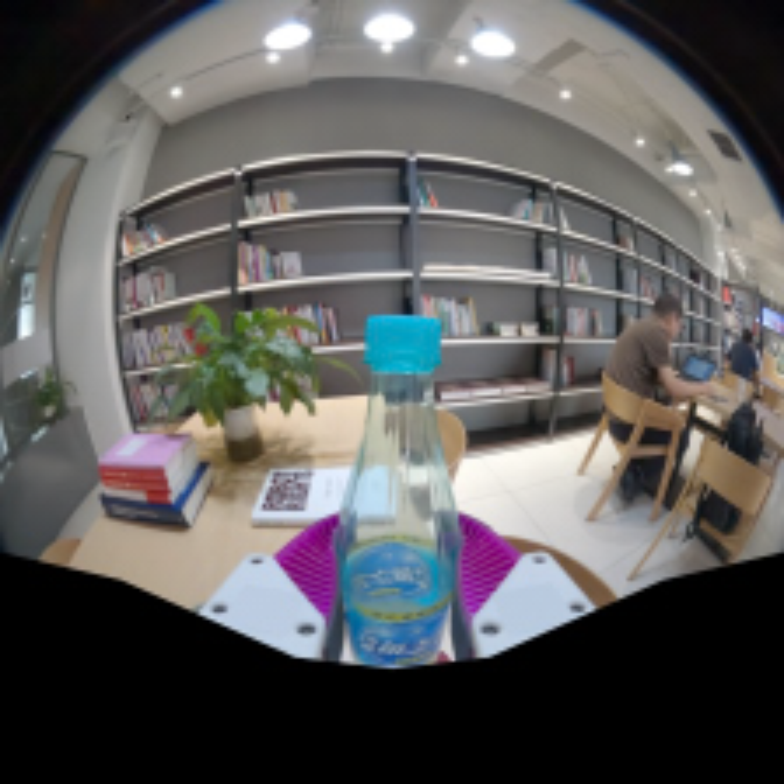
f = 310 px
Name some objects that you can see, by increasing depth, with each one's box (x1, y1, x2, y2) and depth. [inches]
- book: [98, 434, 196, 480], 16.0 in
- book: [252, 466, 350, 525], 19.6 in
- potted green plant: [158, 304, 357, 462], 19.6 in
- wooden chair: [438, 410, 469, 483], 33.6 in
- wooden chair: [578, 374, 686, 522], 43.4 in
- gray bookshelf: [116, 150, 721, 434], 73.6 in
- book: [438, 382, 472, 402], 79.1 in

